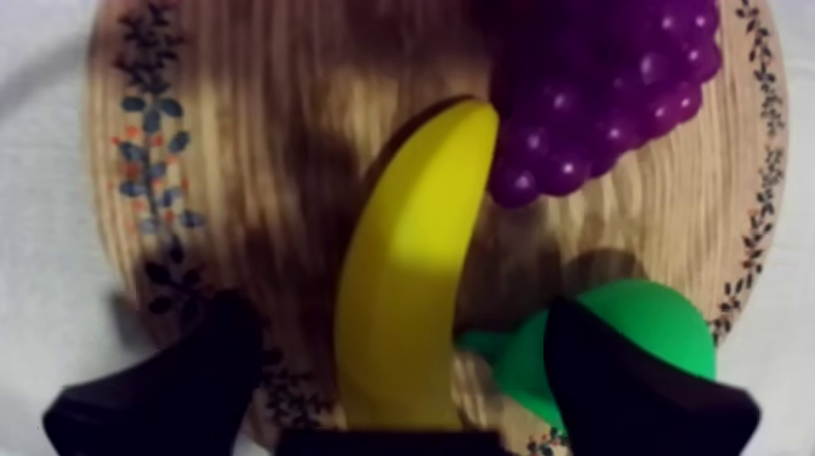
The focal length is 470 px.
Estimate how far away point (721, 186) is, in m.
0.19
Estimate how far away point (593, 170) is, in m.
0.13
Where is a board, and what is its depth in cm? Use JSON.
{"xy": [243, 120], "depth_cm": 12.5}
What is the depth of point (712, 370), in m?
0.13
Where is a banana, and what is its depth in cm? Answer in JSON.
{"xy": [412, 231], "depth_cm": 11.6}
